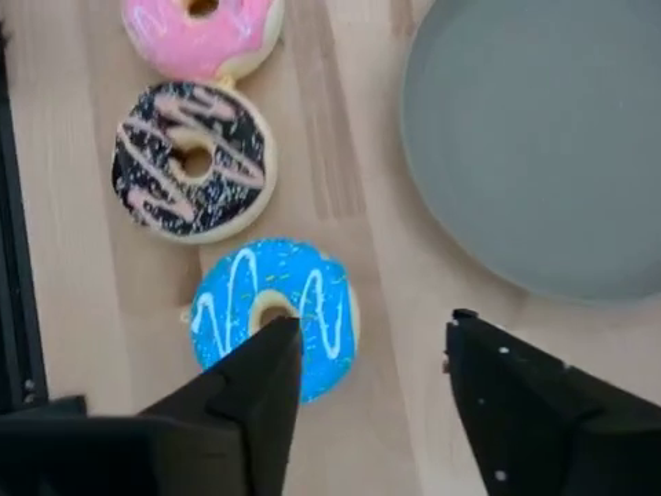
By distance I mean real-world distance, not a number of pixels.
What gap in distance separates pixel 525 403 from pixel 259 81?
0.728 feet

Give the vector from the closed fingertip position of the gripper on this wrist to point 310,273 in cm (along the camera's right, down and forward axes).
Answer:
(-2.0, -0.8, 9.2)

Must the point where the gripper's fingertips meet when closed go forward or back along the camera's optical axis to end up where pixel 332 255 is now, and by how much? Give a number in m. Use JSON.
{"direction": "forward", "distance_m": 0.127}

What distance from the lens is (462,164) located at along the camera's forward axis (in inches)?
9.13

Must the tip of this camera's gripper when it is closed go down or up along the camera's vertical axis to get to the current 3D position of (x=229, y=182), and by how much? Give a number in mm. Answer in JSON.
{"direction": "up", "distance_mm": 50}

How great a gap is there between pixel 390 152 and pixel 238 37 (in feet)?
0.314

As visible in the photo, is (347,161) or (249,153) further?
(347,161)

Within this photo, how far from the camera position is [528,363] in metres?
0.072

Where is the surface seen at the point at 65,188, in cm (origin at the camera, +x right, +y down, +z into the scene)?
(-14.3, -3.2, 23.9)

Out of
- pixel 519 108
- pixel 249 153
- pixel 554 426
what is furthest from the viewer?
pixel 519 108

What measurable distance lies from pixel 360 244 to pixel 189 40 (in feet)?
0.433

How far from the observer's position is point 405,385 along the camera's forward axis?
9.04 inches

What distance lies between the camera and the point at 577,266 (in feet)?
0.698

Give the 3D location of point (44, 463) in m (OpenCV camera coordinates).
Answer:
(-0.022, 0.017, 0.034)

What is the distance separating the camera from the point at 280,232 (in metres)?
0.237

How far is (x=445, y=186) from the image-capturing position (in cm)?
22.7

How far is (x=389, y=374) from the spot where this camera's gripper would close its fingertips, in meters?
0.131

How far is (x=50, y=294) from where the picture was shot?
0.769ft

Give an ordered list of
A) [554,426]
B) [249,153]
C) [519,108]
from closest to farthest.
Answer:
1. [554,426]
2. [249,153]
3. [519,108]

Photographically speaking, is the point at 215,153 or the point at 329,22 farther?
the point at 329,22

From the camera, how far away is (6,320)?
23.3cm

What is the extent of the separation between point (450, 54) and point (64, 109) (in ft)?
0.698

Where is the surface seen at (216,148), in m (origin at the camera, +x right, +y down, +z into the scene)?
(-0.054, -0.048, 0.214)

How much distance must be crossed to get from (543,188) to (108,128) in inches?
9.24

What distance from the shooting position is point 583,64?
23.9cm

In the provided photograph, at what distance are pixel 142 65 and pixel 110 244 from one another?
0.329 feet

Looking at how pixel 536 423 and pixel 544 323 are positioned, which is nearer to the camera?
pixel 536 423
